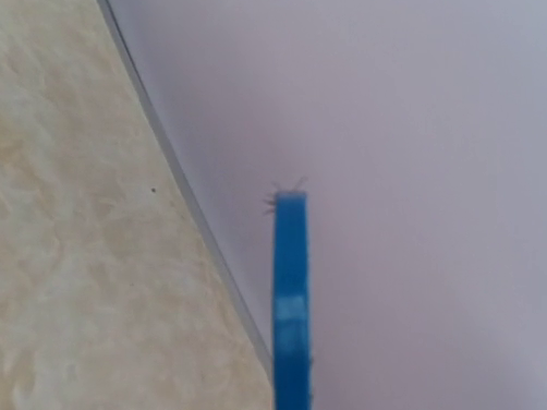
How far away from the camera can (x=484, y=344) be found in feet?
1.261

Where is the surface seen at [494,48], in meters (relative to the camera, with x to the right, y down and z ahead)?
(0.155, -0.111, 0.368)

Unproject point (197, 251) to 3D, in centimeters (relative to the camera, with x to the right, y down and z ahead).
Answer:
(-6.2, 3.8, 45.2)

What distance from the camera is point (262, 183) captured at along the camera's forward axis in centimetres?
46.9

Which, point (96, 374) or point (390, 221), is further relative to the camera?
point (390, 221)

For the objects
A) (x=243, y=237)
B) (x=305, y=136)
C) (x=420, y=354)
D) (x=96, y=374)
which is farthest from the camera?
(x=243, y=237)

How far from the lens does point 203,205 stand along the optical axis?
490 mm

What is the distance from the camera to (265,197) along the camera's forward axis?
468mm

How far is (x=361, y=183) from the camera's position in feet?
1.393

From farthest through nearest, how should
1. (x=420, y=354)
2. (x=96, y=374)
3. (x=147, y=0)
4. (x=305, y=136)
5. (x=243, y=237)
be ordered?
(x=147, y=0) > (x=243, y=237) > (x=305, y=136) > (x=420, y=354) > (x=96, y=374)

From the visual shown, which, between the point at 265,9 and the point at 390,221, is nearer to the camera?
the point at 390,221

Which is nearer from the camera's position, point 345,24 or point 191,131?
point 345,24

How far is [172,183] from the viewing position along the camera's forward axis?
47.1 cm

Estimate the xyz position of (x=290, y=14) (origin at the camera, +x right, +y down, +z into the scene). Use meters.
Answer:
(0.014, -0.156, 0.445)

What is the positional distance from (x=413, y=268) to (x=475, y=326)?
2.48 inches

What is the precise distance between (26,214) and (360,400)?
293mm

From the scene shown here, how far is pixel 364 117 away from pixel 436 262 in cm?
12.2

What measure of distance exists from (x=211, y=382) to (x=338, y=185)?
0.178m

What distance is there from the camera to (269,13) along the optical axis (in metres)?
0.454

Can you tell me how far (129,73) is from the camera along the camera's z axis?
50.3cm

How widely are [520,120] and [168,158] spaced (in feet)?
0.952

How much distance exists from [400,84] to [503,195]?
111 millimetres

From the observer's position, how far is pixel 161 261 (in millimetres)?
413
